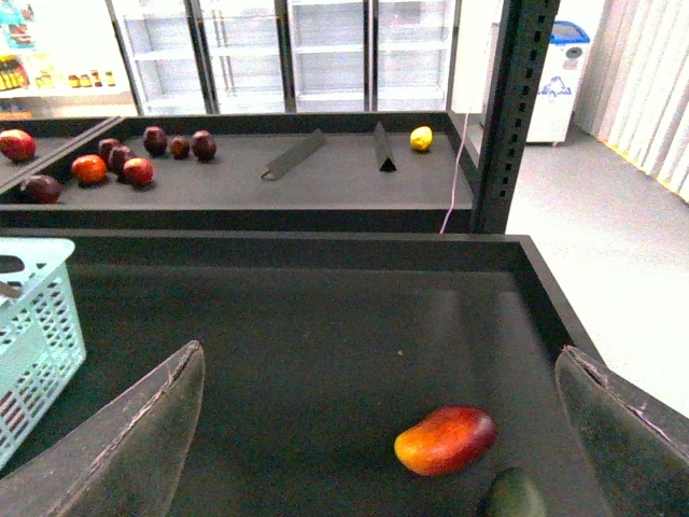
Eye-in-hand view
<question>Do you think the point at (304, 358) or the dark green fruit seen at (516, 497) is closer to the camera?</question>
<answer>dark green fruit seen at (516, 497)</answer>
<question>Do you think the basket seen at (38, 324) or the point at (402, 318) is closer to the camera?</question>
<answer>basket seen at (38, 324)</answer>
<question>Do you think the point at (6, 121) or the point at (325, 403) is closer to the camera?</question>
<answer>point at (325, 403)</answer>
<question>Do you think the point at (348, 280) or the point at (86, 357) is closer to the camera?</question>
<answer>point at (86, 357)</answer>
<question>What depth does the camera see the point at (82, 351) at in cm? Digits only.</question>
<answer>61.8</answer>
